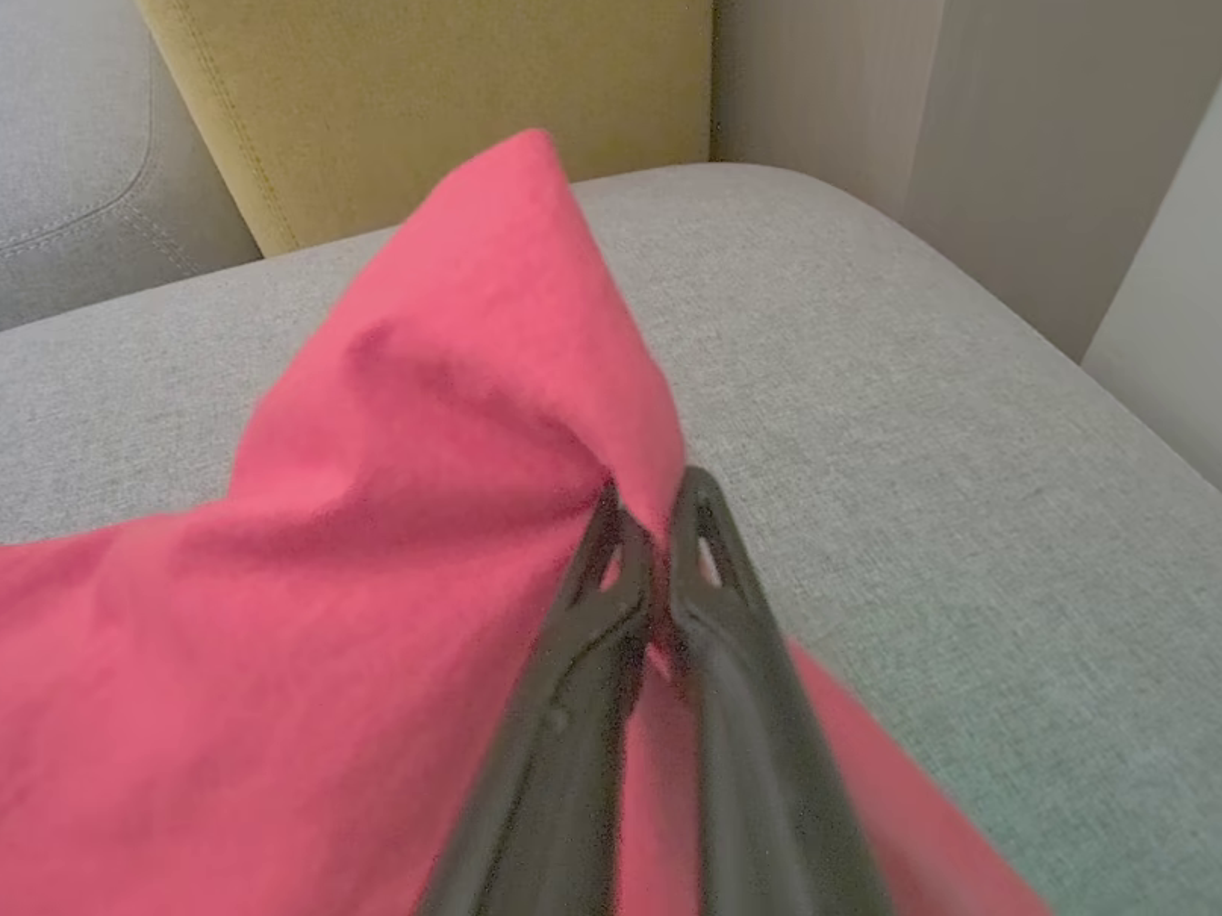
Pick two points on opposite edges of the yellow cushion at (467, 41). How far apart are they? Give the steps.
Actual size ≈ 29.5 cm
Edge pixels: (158, 41), (709, 41)
Size in pixels = 709 - 158 = 551 px
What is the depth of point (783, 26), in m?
0.428
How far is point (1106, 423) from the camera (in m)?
0.242
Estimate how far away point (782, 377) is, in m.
0.255
